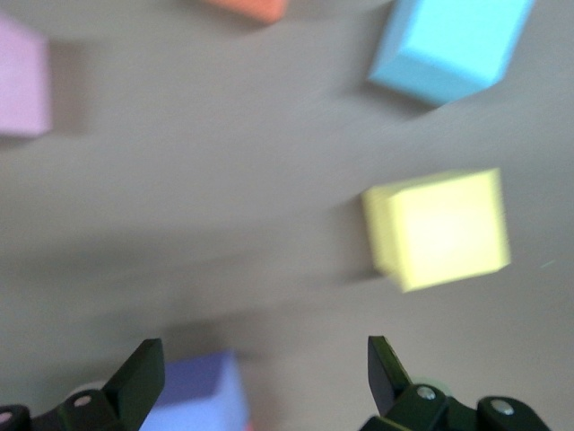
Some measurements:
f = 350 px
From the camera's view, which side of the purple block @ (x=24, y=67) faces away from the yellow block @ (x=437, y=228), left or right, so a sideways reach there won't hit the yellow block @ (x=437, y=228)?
left
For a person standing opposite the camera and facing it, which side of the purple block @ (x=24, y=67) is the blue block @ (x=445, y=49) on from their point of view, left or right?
left
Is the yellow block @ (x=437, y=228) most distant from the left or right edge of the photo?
left
